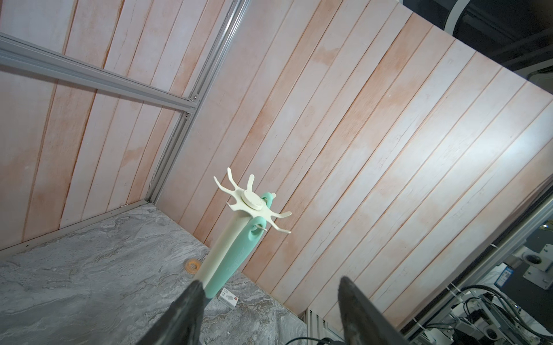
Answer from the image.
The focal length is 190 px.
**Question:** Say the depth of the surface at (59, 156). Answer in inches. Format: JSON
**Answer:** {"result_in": 15.7}

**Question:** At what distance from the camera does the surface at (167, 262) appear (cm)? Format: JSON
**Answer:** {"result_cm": 55.7}

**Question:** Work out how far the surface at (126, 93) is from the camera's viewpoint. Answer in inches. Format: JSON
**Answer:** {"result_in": 16.5}

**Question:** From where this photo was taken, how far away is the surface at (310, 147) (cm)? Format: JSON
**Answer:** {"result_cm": 65.3}

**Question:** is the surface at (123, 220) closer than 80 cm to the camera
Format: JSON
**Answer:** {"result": true}

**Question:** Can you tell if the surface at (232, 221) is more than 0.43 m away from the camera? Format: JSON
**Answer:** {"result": false}

